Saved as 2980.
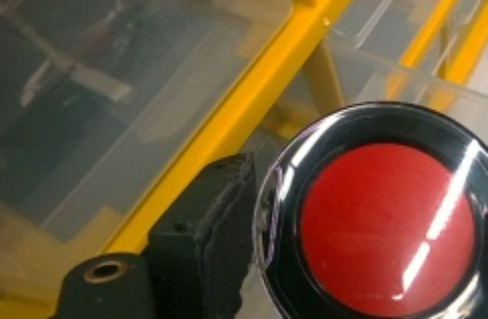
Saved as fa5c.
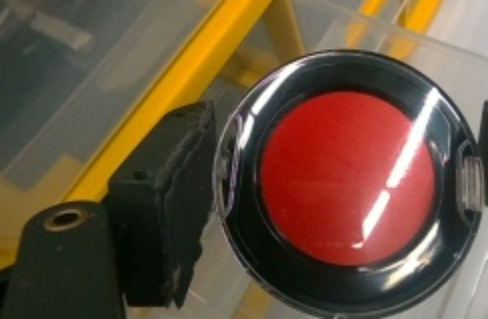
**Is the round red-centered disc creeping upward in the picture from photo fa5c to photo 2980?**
no

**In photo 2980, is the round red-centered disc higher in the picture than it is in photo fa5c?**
no

